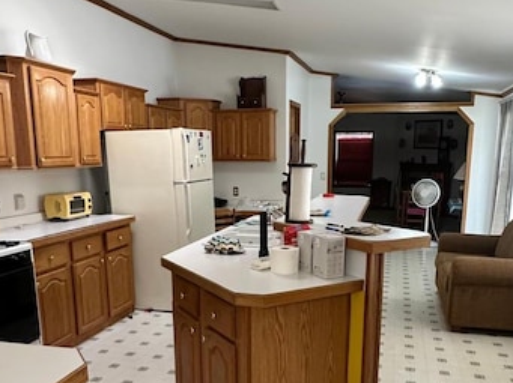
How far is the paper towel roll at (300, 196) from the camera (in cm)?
320.3
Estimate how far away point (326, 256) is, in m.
2.354
